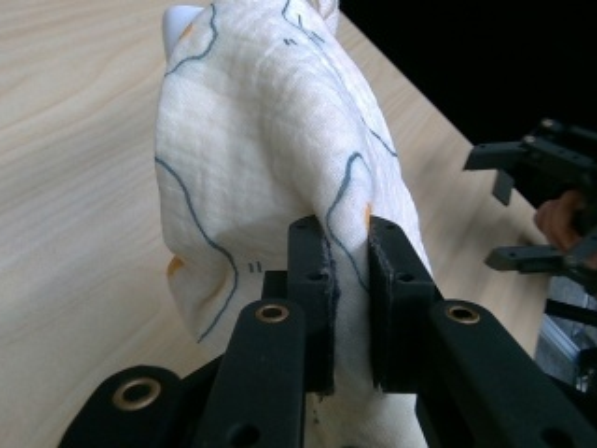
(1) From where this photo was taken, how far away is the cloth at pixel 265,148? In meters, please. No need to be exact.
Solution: roughly 0.10m
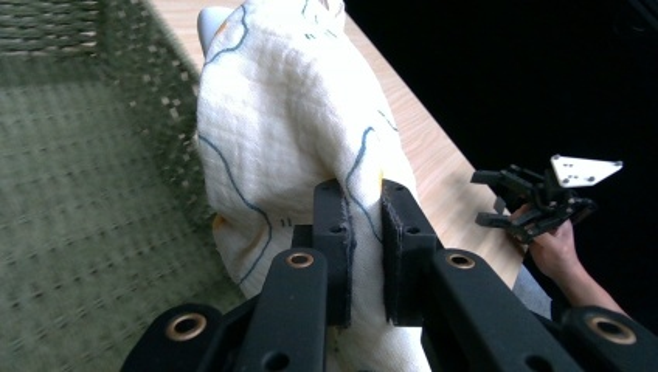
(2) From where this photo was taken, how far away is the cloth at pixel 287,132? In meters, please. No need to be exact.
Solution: roughly 0.11m
